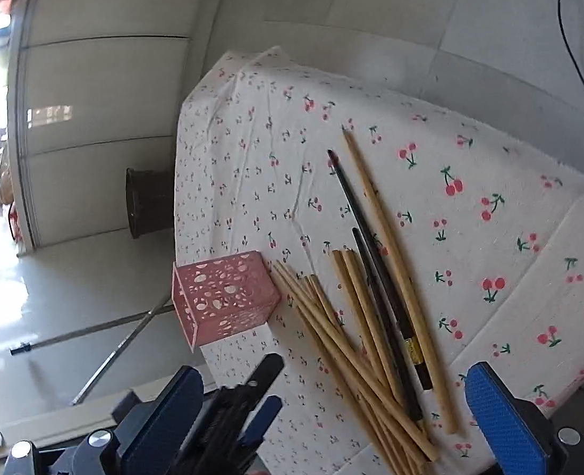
larger camera distance the surface at (563, 299) or the surface at (451, 423) - the surface at (451, 423)
line length the surface at (563, 299) to the surface at (451, 423) - 12.1 cm
d(the surface at (112, 329), the surface at (339, 347)) - 87.9 cm
